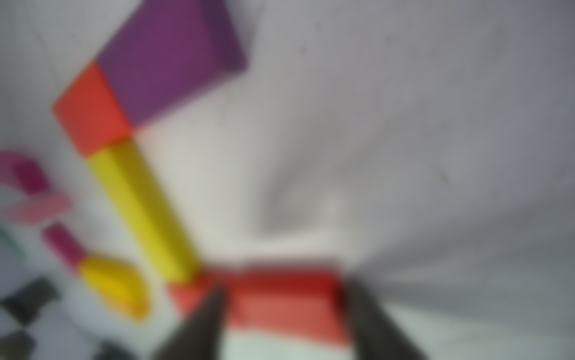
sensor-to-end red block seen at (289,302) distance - 9.7 cm
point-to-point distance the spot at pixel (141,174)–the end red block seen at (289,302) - 10.5 cm
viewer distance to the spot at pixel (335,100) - 6.7 cm
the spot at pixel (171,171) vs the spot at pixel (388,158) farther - the spot at pixel (171,171)
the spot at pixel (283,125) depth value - 7.7 cm
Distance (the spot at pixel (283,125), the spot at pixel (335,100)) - 2.1 cm
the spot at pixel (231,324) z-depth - 12.7 cm
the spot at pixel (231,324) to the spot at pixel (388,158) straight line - 13.0 cm
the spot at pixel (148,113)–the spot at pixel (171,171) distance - 4.0 cm
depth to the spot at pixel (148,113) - 8.2 cm
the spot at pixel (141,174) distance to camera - 11.8 cm
